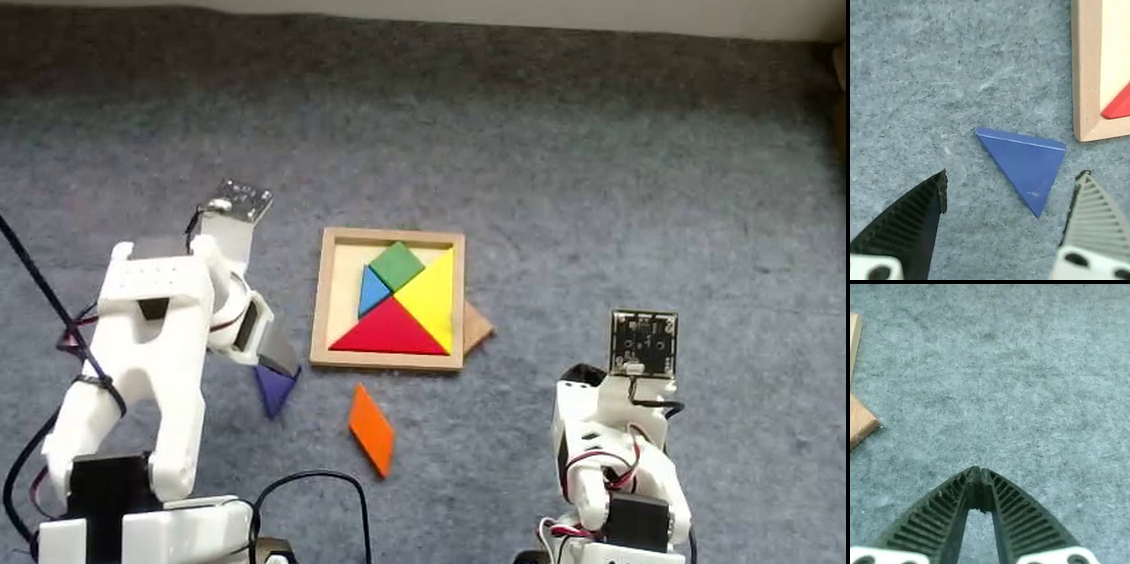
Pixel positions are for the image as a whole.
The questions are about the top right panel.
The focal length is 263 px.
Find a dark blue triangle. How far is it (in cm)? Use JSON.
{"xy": [1025, 161], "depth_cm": 13.7}
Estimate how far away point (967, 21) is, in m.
0.119
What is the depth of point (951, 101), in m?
0.134
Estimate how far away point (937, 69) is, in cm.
12.7
